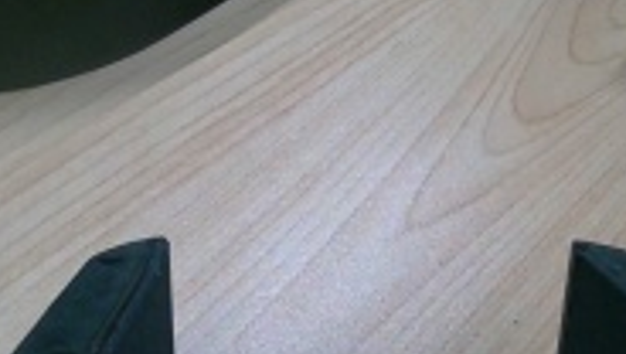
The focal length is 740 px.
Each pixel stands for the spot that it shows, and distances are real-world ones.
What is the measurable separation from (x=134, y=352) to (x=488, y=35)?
0.158 meters

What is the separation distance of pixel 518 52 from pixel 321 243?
8.5 cm

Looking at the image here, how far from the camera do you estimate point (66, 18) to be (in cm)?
18.7

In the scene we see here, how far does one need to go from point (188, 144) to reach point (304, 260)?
4.5 centimetres

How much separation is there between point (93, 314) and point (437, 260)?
94 millimetres

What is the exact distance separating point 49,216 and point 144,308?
9.1cm

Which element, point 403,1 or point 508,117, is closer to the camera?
point 508,117

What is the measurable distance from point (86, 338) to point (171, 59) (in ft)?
0.460

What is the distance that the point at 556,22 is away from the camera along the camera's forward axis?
215mm

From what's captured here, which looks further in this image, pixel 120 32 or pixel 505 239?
pixel 120 32

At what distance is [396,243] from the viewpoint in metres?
0.159

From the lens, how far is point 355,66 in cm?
20.1

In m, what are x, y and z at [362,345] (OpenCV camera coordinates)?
(0.010, 0.033, 0.142)

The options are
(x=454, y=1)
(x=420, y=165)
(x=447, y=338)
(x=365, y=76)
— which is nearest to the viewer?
(x=447, y=338)

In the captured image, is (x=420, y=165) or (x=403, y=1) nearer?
(x=420, y=165)

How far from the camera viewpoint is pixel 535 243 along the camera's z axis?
159 mm

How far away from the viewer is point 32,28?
185 mm

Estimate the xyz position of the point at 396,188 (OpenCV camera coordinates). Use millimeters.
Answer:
(19, 3, 170)

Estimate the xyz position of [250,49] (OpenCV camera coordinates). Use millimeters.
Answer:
(-17, -35, 206)

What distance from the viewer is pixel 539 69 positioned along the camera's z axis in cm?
20.0

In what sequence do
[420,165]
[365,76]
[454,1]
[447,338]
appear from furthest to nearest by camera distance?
1. [454,1]
2. [365,76]
3. [420,165]
4. [447,338]

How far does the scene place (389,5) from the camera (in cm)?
22.0

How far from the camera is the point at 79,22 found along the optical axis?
0.623ft
